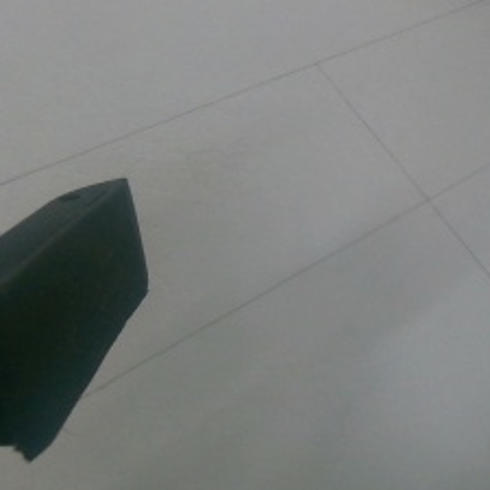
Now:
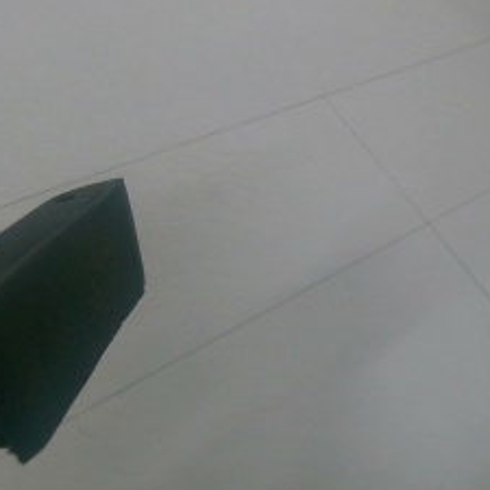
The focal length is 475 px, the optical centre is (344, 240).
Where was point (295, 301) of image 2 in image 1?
[286, 287]
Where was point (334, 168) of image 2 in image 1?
[327, 143]
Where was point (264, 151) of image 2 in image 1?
[253, 126]
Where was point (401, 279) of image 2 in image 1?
[399, 261]
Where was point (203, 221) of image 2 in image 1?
[189, 203]
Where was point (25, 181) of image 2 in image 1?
[0, 165]
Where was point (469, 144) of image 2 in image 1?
[473, 114]
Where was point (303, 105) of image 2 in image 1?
[295, 75]
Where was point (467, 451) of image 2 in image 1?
[466, 442]
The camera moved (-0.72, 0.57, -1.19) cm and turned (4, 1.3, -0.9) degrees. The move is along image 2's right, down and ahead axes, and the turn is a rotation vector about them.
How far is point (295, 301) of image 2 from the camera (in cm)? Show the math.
Match in image 1: (286, 287)
Lens distortion: small
Without the rotation = (286, 287) rotated by (-4, -1.3, 0.9) degrees = (273, 320)
Parallax in x = 273 - 295 = -22 px
Pixels from centre = 273 - 344 = -71 px
Depth = (focal length × move right - pixels from centre × move ahead) / parallax = (475 × (-0.72) - (-71) × (-1.19)) / (-22) = (-342 - 84.49) / (-22) = -426.49 / (-22) = 19.4 cm
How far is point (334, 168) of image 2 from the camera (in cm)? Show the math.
Match in image 1: (327, 143)
Lens distortion: small
Without the rotation = (327, 143) rotated by (-4, -1.3, 0.9) degrees = (318, 177)
Parallax in x = 318 - 334 = -16 px
Pixels from centre = 318 - 344 = -26 px
Depth = (focal length × move right - pixels from centre × move ahead) / parallax = (475 × (-0.72) - (-26) × (-1.19)) / (-16) = (-342 - 30.94) / (-16) = -372.94 / (-16) = 23.3 cm
